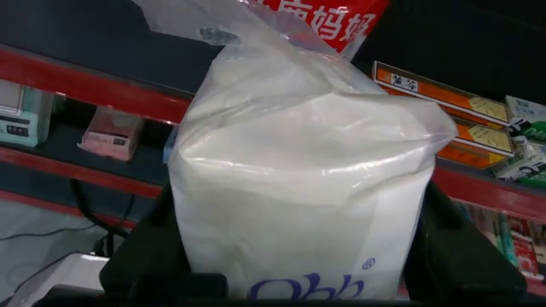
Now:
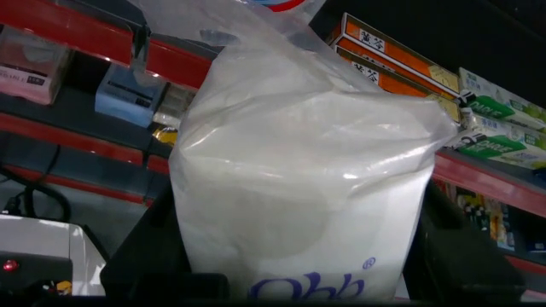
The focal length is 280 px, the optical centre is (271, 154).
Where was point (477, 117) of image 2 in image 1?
[533, 145]
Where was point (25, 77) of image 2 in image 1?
[112, 139]
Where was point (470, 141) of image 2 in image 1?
[531, 171]
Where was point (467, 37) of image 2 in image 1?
[514, 61]
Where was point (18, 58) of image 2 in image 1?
[107, 125]
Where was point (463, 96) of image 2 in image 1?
[515, 124]
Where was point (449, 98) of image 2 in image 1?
[496, 128]
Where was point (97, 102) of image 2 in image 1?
[164, 155]
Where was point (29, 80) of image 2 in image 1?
[115, 142]
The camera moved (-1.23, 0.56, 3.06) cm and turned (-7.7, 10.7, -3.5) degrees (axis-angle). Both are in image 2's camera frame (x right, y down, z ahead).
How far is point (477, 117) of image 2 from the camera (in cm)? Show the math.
Match in image 1: (533, 145)
Lens distortion: small
With the camera's turn undone = (533, 145) rotated by (7.7, -10.7, 3.5) degrees = (452, 123)
Shift in x = 452 − 477 = -25 px
Pixels from centre = 452 − 271 = 181 px
Depth = (focal length × move right − pixels from centre × move ahead) ÷ shift = (280 × (-1.23) − 181 × 3.06) ÷ (-25) = (-344.4 − 553.86) ÷ (-25) = -898.26 ÷ (-25) = 35.9 cm
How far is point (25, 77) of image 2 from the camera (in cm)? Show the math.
Match in image 1: (112, 139)
Lens distortion: small
With the camera's turn undone = (112, 139) rotated by (7.7, -10.7, 3.5) degrees = (32, 83)
Shift in x = 32 − 25 = 7 px, too small to triangulate
Estimated depth ≈ 56.1 cm
